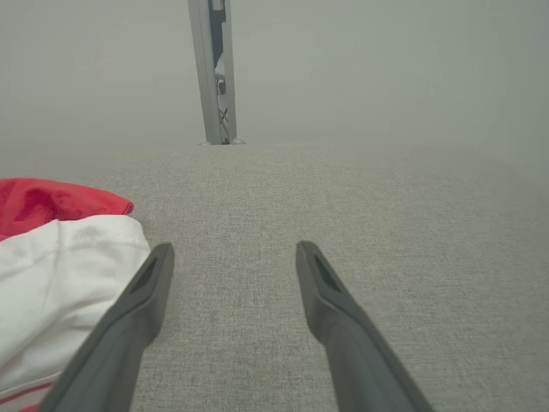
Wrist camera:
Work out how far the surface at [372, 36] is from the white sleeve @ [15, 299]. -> 66.8 centimeters
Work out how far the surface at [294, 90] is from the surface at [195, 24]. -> 22.6 centimeters
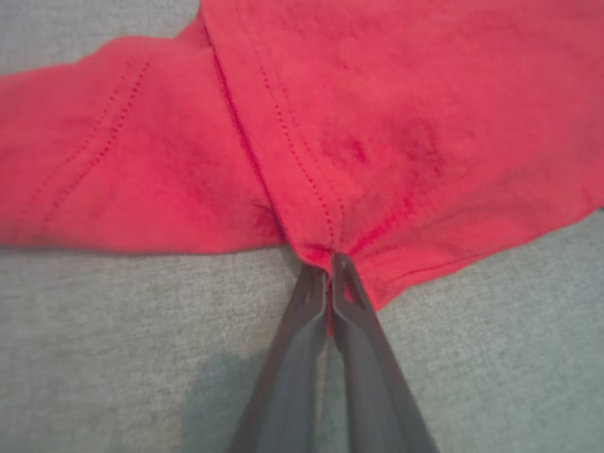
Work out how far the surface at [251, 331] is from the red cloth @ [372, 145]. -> 6.8 centimeters
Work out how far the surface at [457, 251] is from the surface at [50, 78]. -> 14.1 centimeters
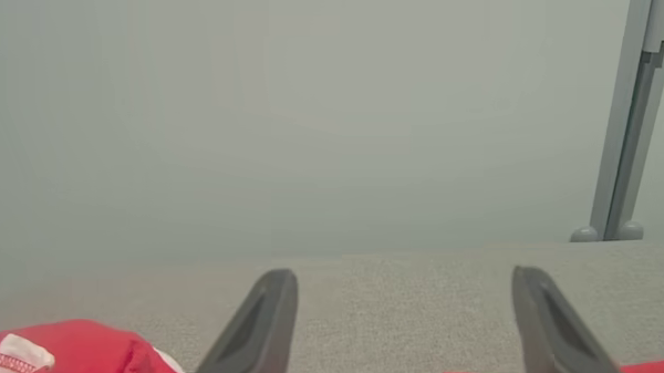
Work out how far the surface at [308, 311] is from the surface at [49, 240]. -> 51.7 centimeters
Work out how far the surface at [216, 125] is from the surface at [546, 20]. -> 42.6 centimeters
